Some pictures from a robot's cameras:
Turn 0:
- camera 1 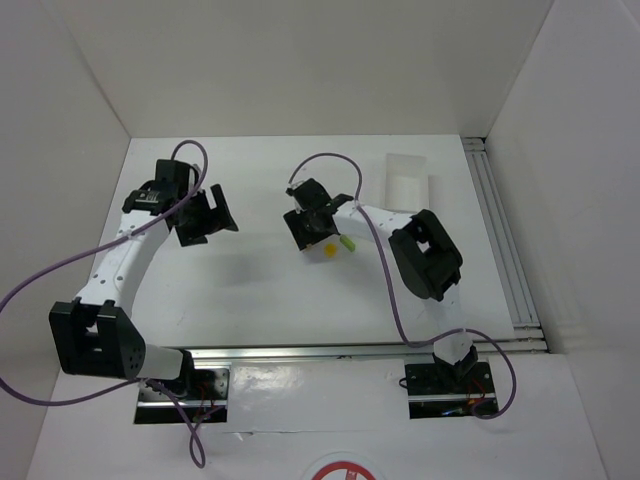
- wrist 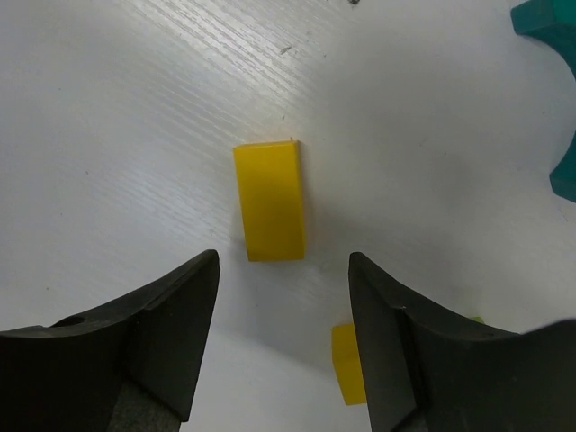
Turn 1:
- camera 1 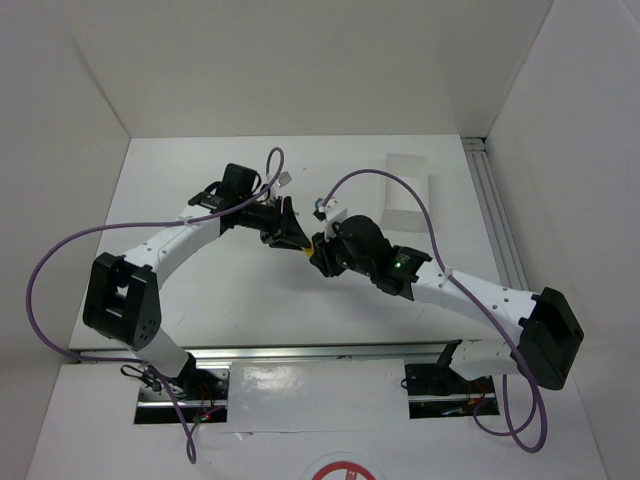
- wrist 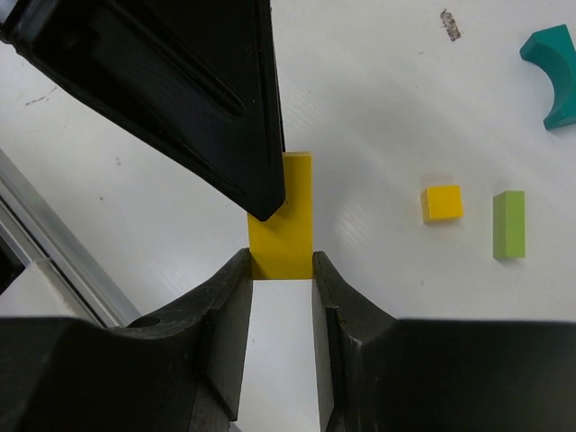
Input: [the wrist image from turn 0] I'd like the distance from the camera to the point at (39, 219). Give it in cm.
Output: ~16.9 cm
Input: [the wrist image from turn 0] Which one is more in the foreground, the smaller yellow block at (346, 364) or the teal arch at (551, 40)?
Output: the teal arch
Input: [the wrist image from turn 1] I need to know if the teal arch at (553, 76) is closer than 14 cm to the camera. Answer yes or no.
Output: no
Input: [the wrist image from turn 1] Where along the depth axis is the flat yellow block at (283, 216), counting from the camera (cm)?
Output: ~13.5 cm
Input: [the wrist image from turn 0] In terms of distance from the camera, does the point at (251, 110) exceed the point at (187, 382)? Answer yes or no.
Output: yes
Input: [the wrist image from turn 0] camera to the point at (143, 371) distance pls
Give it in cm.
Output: ~7.8 cm
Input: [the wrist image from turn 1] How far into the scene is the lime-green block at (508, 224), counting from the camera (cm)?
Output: ~26.2 cm
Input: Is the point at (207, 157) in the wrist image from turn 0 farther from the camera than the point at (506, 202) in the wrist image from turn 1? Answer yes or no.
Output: no
